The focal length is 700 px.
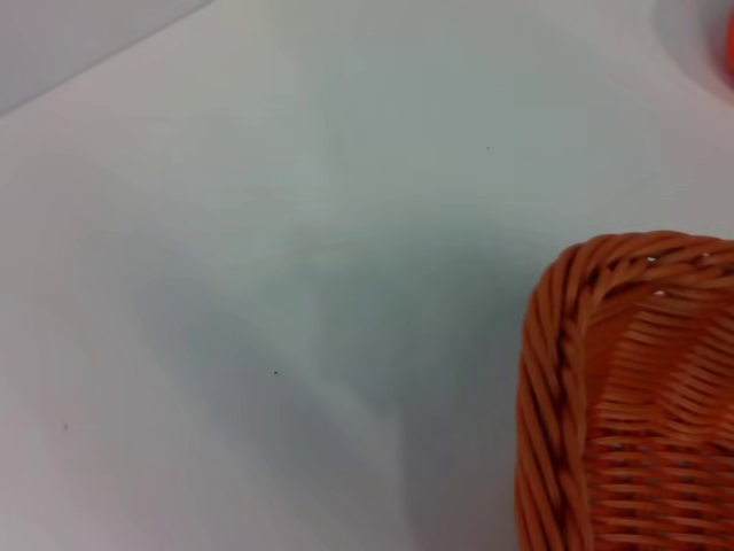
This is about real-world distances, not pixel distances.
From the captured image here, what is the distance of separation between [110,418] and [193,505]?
45 mm

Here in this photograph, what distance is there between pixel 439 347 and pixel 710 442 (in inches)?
4.13

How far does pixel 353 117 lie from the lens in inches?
13.01

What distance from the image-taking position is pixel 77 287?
0.28 m

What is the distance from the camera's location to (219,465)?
255 millimetres

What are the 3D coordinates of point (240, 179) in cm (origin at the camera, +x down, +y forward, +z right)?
(-4.4, 31.1, -5.3)

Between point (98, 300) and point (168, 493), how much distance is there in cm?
8.3

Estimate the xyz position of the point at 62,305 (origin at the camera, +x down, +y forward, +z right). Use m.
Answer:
(0.011, 0.279, -0.117)

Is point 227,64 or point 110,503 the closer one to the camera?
point 110,503

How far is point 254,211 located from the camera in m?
0.30

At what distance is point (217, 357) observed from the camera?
273 millimetres

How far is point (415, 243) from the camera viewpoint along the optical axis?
0.991 ft

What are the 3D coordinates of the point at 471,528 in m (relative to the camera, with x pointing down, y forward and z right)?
(0.090, 0.252, 0.040)

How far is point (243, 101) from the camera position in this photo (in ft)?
1.08

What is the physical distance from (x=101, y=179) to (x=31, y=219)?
3.3 centimetres

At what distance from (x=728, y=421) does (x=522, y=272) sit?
9.5 centimetres

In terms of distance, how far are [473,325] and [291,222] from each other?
0.09m

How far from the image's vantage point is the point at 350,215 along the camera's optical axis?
1.005ft

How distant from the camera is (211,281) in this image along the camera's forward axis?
287 millimetres
